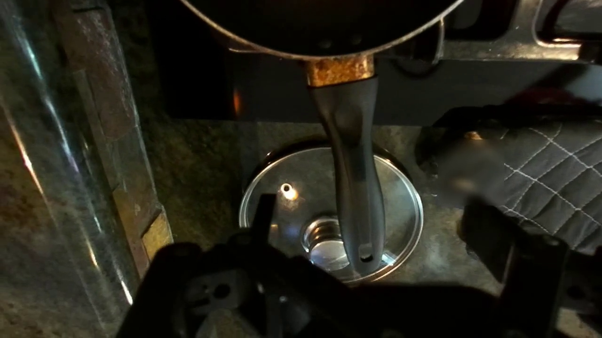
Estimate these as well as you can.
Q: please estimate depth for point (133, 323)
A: 8.0cm
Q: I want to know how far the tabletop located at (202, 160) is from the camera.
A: 34.4cm
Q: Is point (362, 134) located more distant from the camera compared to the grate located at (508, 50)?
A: no
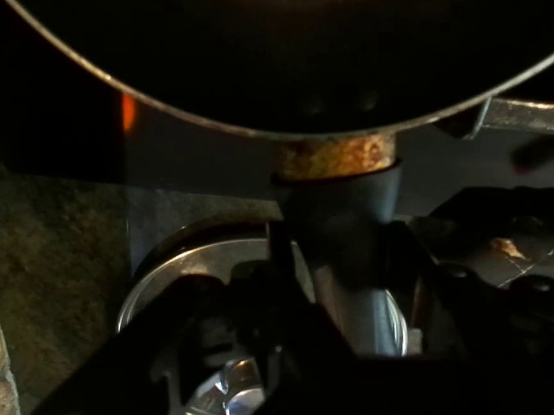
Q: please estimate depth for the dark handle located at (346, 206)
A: 14.5cm
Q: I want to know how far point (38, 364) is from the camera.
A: 33.4cm
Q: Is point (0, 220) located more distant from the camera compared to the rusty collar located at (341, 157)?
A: yes
